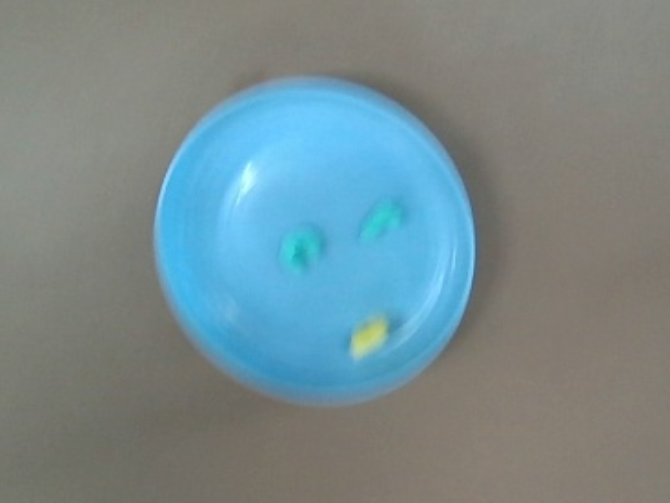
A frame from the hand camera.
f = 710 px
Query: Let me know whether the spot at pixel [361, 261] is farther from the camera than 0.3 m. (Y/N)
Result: Y.
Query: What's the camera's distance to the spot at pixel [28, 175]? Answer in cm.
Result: 48.0 cm.
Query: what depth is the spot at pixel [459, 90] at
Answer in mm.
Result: 420 mm.
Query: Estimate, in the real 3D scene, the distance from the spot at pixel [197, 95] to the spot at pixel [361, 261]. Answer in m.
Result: 0.142 m.
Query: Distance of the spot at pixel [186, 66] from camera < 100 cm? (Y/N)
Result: Y.
